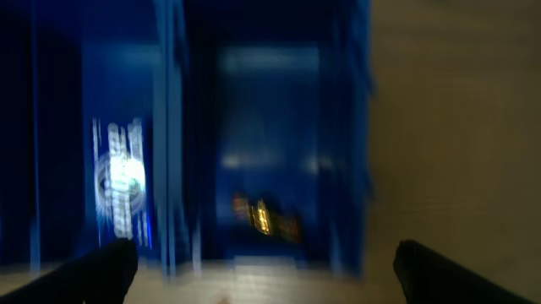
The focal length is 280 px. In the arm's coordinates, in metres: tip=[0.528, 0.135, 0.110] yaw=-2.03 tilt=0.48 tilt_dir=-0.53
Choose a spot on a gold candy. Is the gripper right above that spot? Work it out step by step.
Gold candy: at (266, 215)
Spot straight below the gripper: (265, 191)
Offset right in the image ≈ 0.002 m
Offset up in the image ≈ -0.019 m
Image right, in the arm's axes = (cos(yaw), sin(yaw)) = (cos(-2.03), sin(-2.03)) = (-0.443, -0.896)
Image up, in the arm's axes = (-sin(yaw), cos(yaw)) = (0.896, -0.443)
Move = offset right × image right + offset up × image up = 0.002 × (-0.443, -0.896) + (-0.019) × (0.896, -0.443) = (-0.018, 0.007) m
New position = tip + move = (0.528, 0.135) + (-0.018, 0.007) = (0.510, 0.142) m
Distance to move = √((-0.018)² + 0.007²) = 0.019 m
Lined up (within 0.02 m)? 0.019 < 0.02, so yes
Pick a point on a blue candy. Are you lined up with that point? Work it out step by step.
Blue candy: at (118, 186)
Spot straight below the gripper: (265, 191)
Offset right in the image ≈ -0.090 m
Offset up in the image ≈ 0.009 m
Image right, in the arm's axes = (cos(yaw), sin(yaw)) = (cos(-2.03), sin(-2.03)) = (-0.443, -0.896)
Image up, in the arm's axes = (-sin(yaw), cos(yaw)) = (0.896, -0.443)
Move = offset right × image right + offset up × image up = -0.090 × (-0.443, -0.896) + 0.009 × (0.896, -0.443) = (0.048, 0.077) m
New position = tip + move = (0.528, 0.135) + (0.048, 0.077) = (0.576, 0.212) m
Distance to move = √(0.048² + 0.077²) = 0.091 m
Lined up (within 0.02 m)? 0.091 ≥ 0.02, so no
